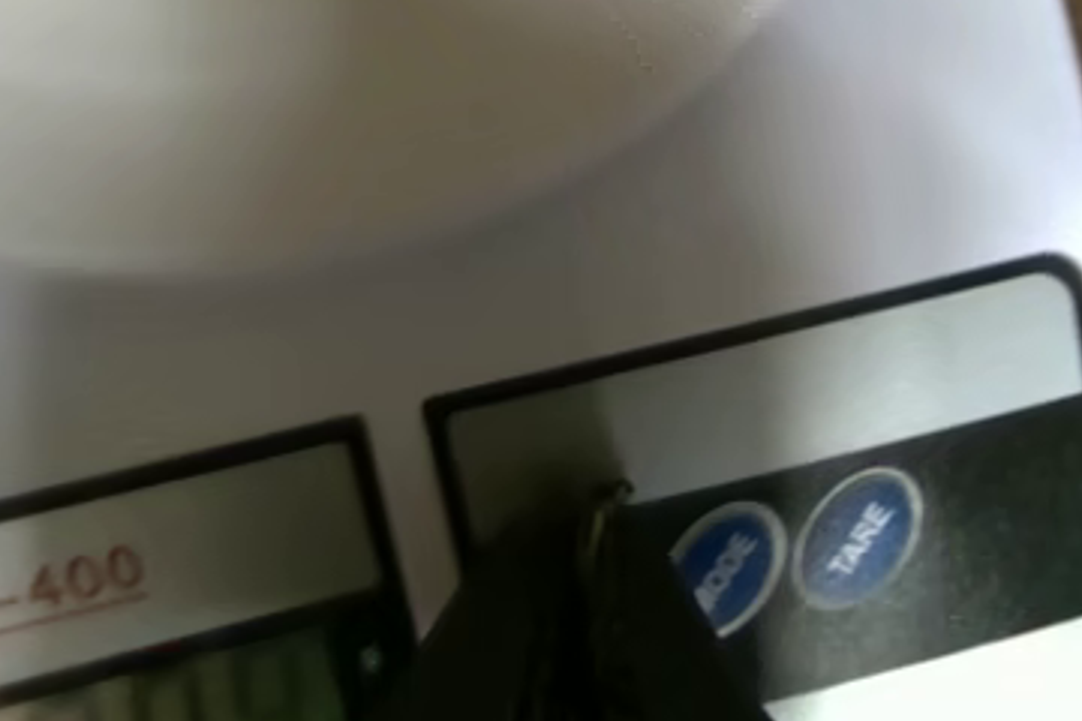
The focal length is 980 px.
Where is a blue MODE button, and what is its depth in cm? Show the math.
Position in the image: (728, 551)
Edge pixels: (707, 514), (765, 602)
Size in the image = √((765 − 707)² + (602 − 514)²) = 105 px
Physical size ≈ 1.1 cm
Distance = focal length × physical size / size in the image = 980 × 1.1 / 105 = 10.3 cm
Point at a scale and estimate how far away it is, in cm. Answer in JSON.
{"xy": [100, 506], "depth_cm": 8.9}
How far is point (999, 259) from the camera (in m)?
0.098
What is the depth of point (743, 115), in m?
0.095
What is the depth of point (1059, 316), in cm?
9.9
